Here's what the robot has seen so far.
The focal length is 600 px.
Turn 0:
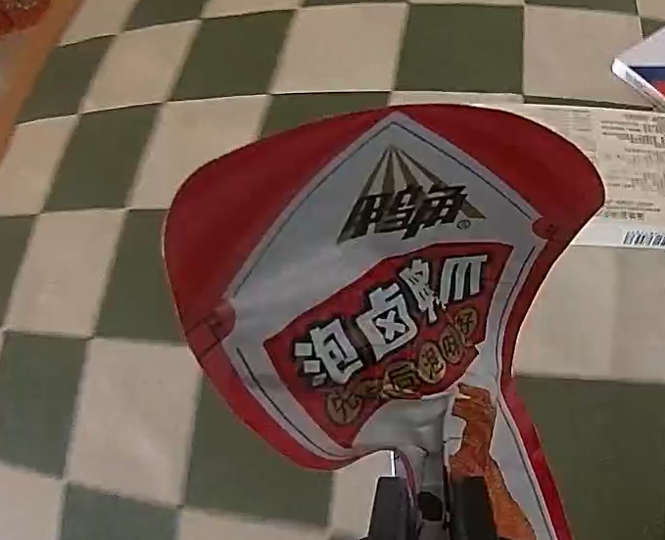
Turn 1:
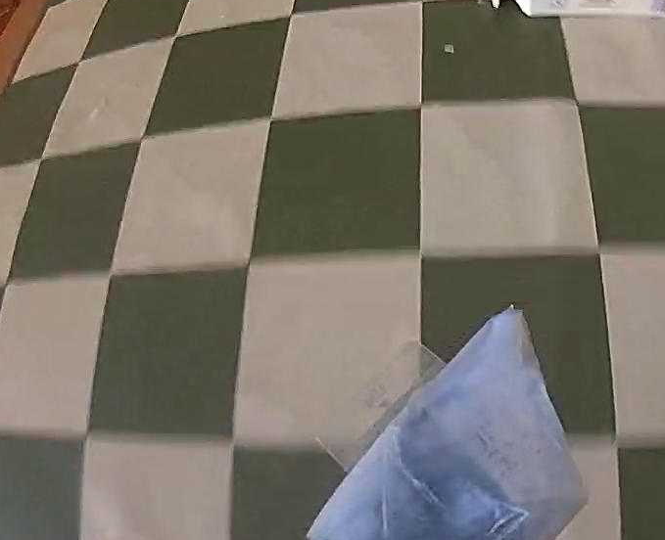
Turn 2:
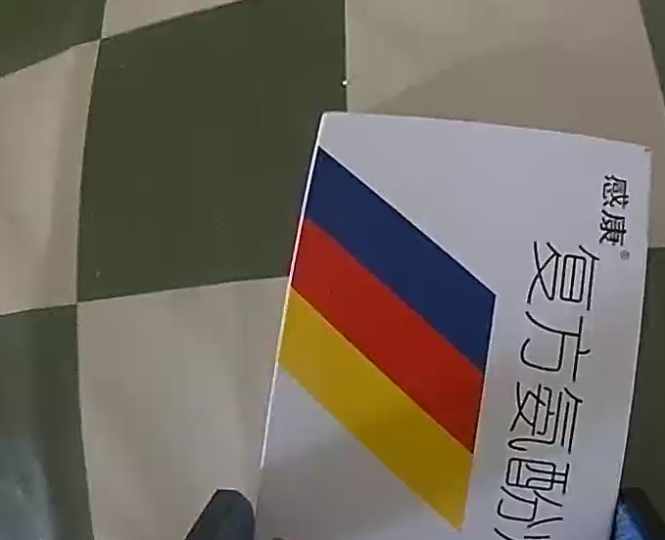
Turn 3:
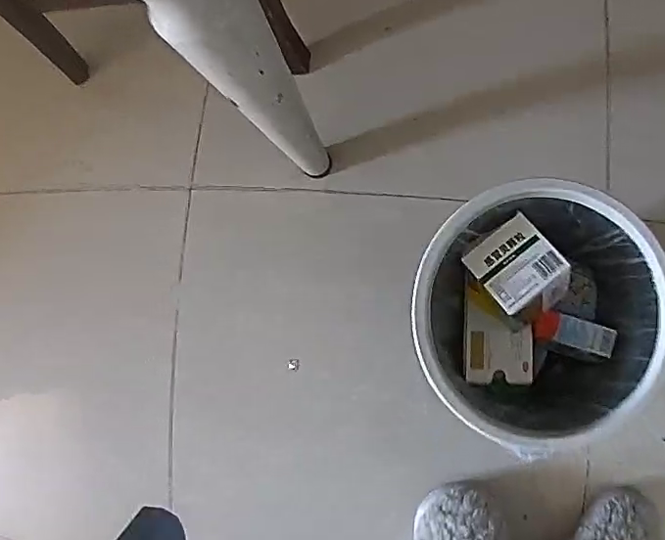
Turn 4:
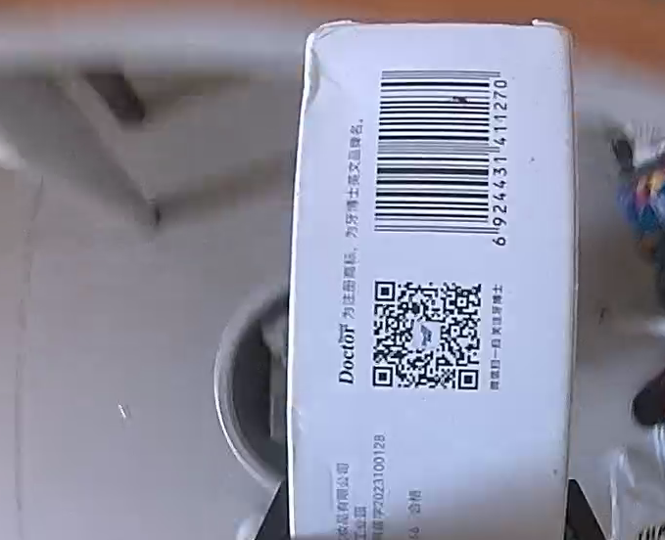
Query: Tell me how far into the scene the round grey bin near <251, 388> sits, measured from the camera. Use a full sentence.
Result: From the viewpoint of this photo, the round grey bin near <251, 388> is 64.1 cm away.
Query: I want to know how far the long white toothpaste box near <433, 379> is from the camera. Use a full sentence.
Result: The long white toothpaste box near <433, 379> is at a depth of 9.6 cm.
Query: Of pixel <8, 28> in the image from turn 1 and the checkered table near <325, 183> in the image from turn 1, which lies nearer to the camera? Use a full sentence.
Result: Checking pixel <8, 28> in the image from turn 1 against the checkered table near <325, 183> in the image from turn 1, the one with less depth is the checkered table near <325, 183> in the image from turn 1.
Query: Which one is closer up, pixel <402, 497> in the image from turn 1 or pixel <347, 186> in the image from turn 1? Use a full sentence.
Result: In the depth comparison of pixel <402, 497> in the image from turn 1 and pixel <347, 186> in the image from turn 1, the closer one is pixel <402, 497> in the image from turn 1.
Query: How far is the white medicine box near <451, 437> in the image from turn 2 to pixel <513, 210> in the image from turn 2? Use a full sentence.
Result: A string stretched from the white medicine box near <451, 437> in the image from turn 2 to pixel <513, 210> in the image from turn 2 would measure 4.3 cm.
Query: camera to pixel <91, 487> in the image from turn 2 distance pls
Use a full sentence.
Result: In camera coordinates, pixel <91, 487> in the image from turn 2 has a depth of 14.8 cm.
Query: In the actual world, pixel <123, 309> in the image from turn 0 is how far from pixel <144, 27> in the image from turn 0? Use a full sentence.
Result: The direct distance between pixel <123, 309> in the image from turn 0 and pixel <144, 27> in the image from turn 0 works out to 23.4 cm.
